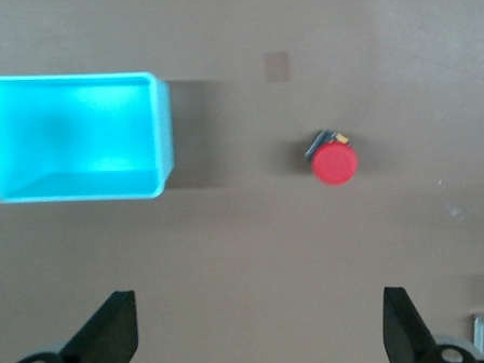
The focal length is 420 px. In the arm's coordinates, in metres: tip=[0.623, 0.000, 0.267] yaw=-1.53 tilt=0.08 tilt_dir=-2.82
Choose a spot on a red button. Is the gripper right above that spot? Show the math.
Red button: pixel (334, 160)
Where the gripper would land: (273, 158)
Offset right in the image ≈ 0.055 m
Offset up in the image ≈ 0.013 m
Image right, in the arm's axes = (cos(yaw), sin(yaw)) = (cos(-1.53), sin(-1.53)) = (0.041, -0.999)
Image up, in the arm's axes = (-sin(yaw), cos(yaw)) = (0.999, 0.041)
Move = offset right × image right + offset up × image up = 0.055 × (0.041, -0.999) + 0.013 × (0.999, 0.041) = (0.015, -0.054) m
New position = tip + move = (0.623, 0.000) + (0.015, -0.054) = (0.638, -0.054) m
Length of the move = √(0.015² + (-0.054)²) = 0.056 m
Lined up (within 0.02 m)? 0.056 ≥ 0.02, so no
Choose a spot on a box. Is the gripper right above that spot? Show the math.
Box: pixel (70, 136)
Where the gripper would land: (273, 158)
Offset right in the image ≈ -0.206 m
Offset up in the image ≈ 0.027 m
Image right, in the arm's axes = (cos(yaw), sin(yaw)) = (cos(-1.53), sin(-1.53)) = (0.041, -0.999)
Image up, in the arm's axes = (-sin(yaw), cos(yaw)) = (0.999, 0.041)
Move = offset right × image right + offset up × image up = -0.206 × (0.041, -0.999) + 0.027 × (0.999, 0.041) = (0.019, 0.207) m
New position = tip + move = (0.623, 0.000) + (0.019, 0.207) = (0.642, 0.207) m
Length of the move = √(0.019² + 0.207²) = 0.208 m
Lined up (within 0.02 m)? 0.208 ≥ 0.02, so no
